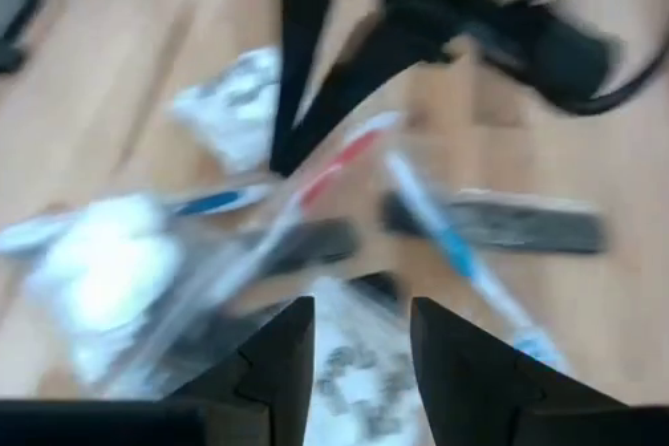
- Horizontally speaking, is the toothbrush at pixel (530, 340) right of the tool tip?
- Yes.
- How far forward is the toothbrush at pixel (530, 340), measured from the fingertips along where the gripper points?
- 8.8cm.
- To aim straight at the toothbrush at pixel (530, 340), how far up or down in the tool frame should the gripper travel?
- 6.6cm down.
